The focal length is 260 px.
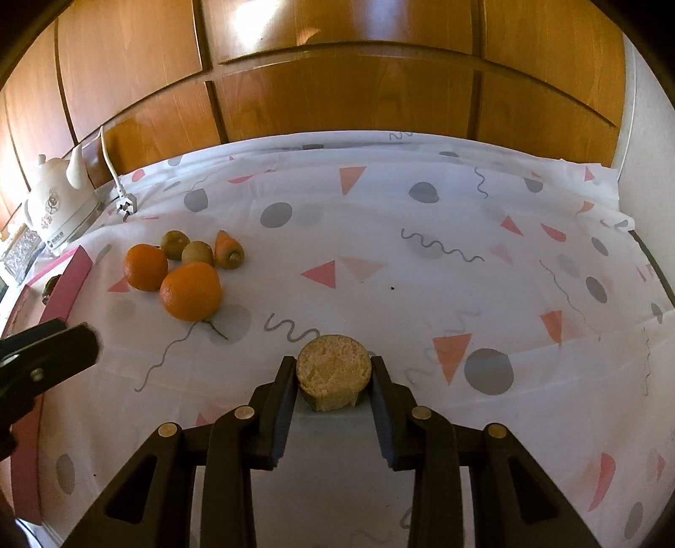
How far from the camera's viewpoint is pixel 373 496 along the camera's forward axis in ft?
0.28

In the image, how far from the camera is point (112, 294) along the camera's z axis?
0.560ft

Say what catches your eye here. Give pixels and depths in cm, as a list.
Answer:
- short round chunk [334, 373]: 10.3 cm
- carrot [228, 252]: 17.3 cm

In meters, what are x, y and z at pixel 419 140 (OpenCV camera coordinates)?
(0.121, -0.212, 0.300)

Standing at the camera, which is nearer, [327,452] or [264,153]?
[327,452]

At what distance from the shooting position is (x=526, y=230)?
19.0cm

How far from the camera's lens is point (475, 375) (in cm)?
11.6

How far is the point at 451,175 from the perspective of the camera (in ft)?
0.71

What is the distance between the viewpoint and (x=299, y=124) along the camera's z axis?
0.32 metres

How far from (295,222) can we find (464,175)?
0.17m

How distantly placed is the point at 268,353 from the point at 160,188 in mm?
356

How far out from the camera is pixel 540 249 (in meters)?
0.17

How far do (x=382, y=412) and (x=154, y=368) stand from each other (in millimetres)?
135

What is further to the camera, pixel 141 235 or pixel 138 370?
pixel 141 235

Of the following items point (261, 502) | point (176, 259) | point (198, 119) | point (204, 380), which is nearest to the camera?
point (261, 502)

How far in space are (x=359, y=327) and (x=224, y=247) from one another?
111 millimetres

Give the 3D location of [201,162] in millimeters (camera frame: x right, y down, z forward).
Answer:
(-201, -201, 328)

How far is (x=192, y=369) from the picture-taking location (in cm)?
13.0
